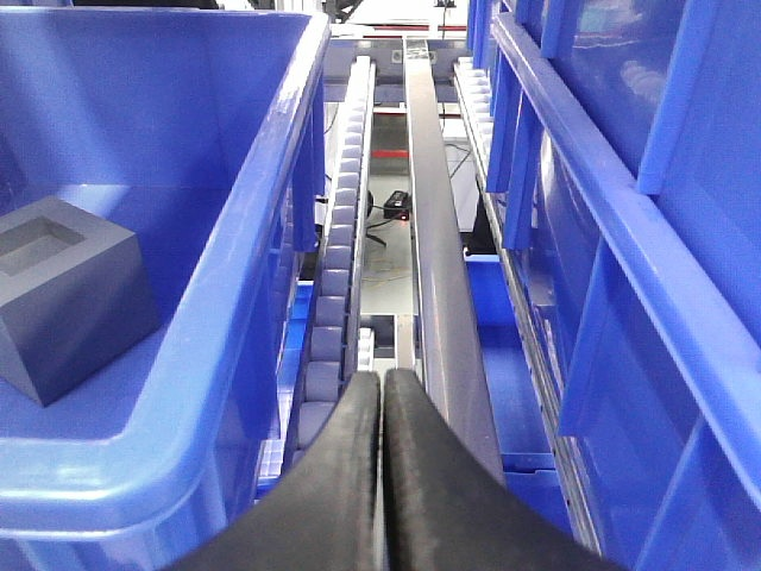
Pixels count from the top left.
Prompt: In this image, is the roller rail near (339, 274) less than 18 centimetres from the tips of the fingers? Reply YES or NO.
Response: NO

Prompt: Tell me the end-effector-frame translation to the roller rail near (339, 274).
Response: left by 3.0 centimetres, down by 11.6 centimetres, forward by 36.3 centimetres

